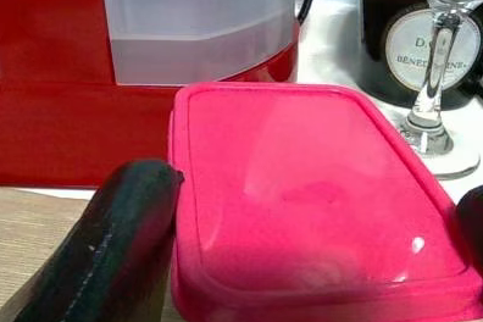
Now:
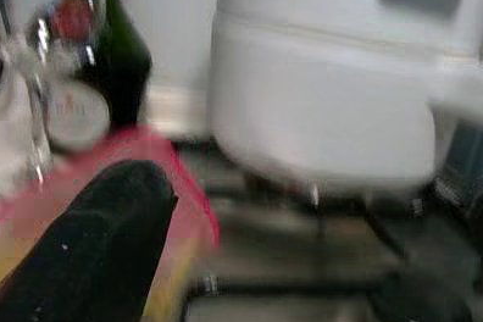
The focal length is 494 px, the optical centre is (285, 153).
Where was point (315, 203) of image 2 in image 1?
out of view
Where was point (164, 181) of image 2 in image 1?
on the gripper
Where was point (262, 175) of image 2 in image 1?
out of view
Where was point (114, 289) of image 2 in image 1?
on the gripper
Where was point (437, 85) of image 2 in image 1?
out of view
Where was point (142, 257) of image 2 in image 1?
on the gripper
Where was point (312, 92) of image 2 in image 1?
out of view
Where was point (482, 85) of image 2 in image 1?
out of view
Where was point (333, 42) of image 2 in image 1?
out of view
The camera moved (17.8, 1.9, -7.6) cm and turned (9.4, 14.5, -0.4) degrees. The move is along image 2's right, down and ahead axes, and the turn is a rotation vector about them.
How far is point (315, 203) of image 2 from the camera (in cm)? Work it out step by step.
In image 1: out of view, so can't triangulate
Depth by eye ≈ 34.5 cm
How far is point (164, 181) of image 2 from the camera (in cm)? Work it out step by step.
In image 1: it moves with the camera, so can't triangulate
Depth by eye ≈ 9.6 cm
